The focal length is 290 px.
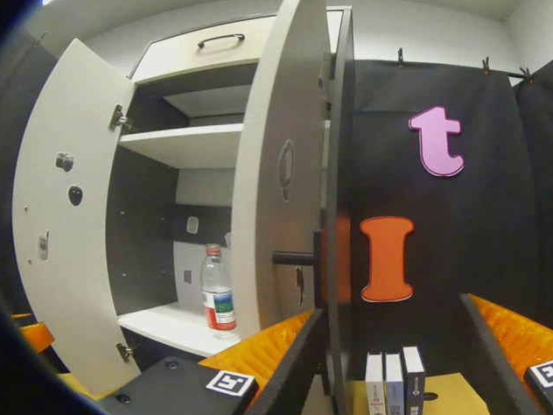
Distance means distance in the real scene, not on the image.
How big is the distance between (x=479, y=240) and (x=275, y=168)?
760mm

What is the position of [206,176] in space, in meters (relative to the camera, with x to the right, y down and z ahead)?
(-0.207, -0.094, 0.783)

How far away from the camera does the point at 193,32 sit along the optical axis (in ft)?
1.811

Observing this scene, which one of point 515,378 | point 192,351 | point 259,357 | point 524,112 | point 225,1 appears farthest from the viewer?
point 225,1

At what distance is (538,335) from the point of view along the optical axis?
6.3cm

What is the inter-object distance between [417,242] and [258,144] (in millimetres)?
716

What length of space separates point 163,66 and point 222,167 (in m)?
0.345

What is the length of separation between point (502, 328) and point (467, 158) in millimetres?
820

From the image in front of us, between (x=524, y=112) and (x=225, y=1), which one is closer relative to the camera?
(x=524, y=112)

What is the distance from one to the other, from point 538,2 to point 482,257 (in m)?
1.839

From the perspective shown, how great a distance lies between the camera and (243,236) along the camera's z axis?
0.165 metres

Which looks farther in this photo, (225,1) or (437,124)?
(225,1)

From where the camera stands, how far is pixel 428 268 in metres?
0.711

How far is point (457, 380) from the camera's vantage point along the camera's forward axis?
0.649 metres

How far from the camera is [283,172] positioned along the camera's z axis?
0.220 m

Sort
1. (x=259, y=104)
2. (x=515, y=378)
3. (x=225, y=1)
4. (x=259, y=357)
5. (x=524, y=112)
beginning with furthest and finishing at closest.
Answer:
(x=225, y=1) > (x=524, y=112) > (x=259, y=104) > (x=259, y=357) > (x=515, y=378)

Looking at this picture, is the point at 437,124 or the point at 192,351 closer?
the point at 192,351

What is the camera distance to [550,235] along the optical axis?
52.9 centimetres

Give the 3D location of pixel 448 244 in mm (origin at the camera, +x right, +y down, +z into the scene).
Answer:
(490, 135, 693)

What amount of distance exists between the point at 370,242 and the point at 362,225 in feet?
0.199

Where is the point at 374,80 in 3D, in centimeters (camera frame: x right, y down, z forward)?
(31.6, -50.8, 84.3)

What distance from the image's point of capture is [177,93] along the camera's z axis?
2.086 ft

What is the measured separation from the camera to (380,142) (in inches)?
31.29
